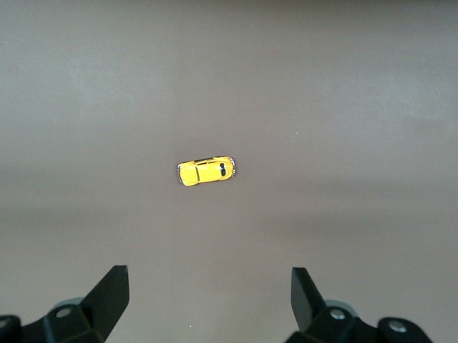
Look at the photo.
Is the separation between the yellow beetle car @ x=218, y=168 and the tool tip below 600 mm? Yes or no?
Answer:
yes
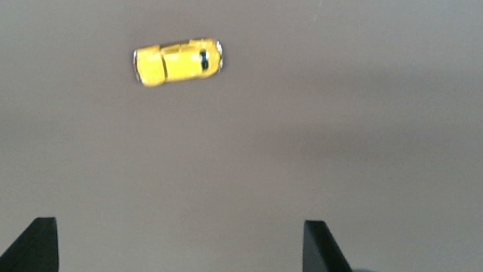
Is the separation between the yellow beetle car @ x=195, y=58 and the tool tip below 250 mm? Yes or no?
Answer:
no
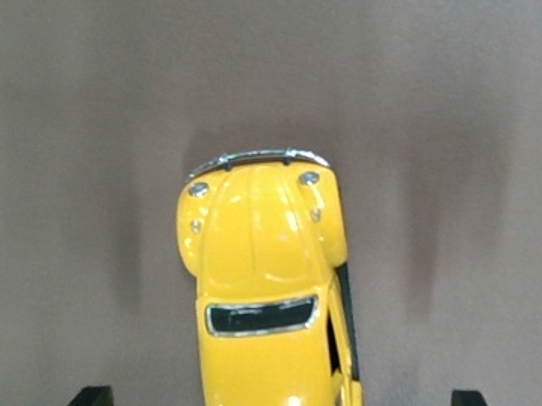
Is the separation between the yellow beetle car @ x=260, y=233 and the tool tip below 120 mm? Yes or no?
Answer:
yes
